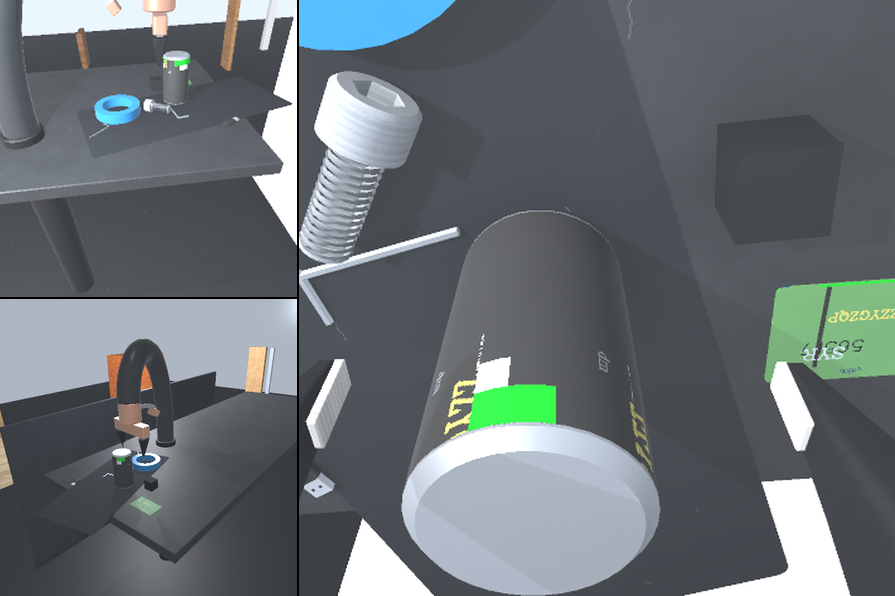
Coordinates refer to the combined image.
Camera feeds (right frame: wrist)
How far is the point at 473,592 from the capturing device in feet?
1.240

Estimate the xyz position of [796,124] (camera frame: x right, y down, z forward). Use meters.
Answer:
(0.069, -0.061, 0.213)

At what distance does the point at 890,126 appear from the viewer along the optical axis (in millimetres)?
225

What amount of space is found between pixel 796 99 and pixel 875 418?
173 mm

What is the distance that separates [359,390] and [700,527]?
20.7 centimetres

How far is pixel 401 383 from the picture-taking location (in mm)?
279

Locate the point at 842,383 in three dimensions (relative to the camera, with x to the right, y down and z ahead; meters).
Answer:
(0.117, 0.041, 0.294)

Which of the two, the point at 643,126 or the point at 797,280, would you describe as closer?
the point at 643,126

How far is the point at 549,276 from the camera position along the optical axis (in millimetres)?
189

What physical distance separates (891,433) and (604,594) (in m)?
0.201

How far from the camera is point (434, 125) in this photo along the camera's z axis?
21.3cm

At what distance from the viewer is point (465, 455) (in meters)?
0.135

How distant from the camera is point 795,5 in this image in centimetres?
20.0

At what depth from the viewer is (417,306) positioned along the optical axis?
256 millimetres

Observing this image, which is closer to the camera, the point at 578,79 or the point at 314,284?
the point at 578,79

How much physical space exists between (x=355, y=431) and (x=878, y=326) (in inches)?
10.00

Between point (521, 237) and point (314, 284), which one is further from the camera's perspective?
point (314, 284)
